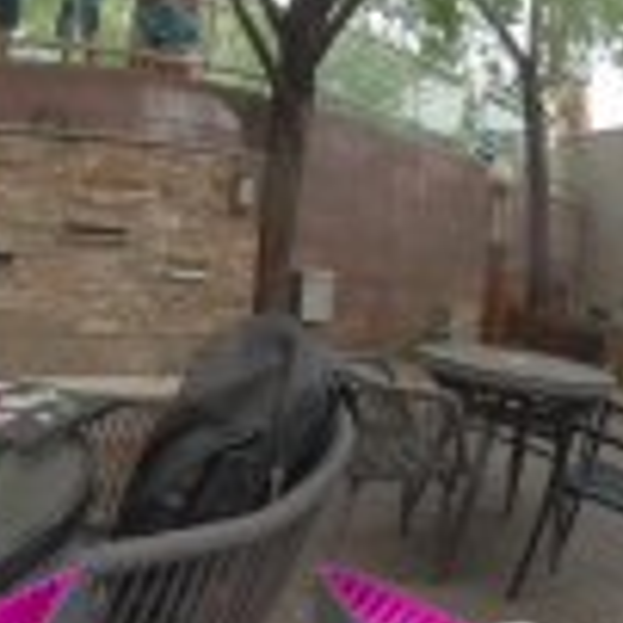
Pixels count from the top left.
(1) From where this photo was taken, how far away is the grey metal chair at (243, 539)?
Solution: About 0.50 m.
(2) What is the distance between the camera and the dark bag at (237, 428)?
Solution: About 0.64 m.
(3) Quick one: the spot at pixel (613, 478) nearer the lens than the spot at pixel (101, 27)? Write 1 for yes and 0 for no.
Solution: 1
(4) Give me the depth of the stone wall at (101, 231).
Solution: About 3.42 m.
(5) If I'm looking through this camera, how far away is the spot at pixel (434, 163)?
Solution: About 5.34 m.
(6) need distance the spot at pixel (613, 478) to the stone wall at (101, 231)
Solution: About 3.26 m.
